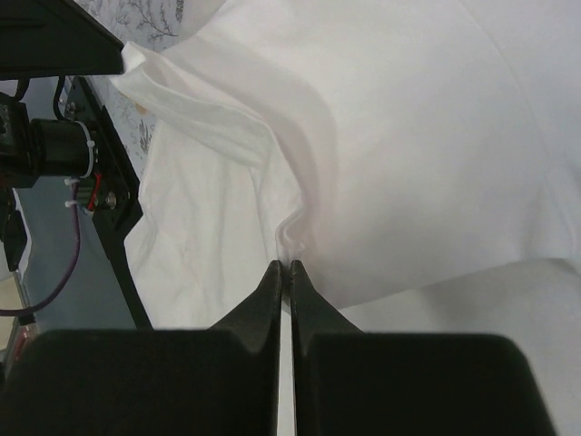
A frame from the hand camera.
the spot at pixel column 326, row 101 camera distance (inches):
8
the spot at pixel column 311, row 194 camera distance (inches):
8
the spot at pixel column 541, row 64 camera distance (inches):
6
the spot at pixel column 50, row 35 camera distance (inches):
7
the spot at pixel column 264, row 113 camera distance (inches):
9
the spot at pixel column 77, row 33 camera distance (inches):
7
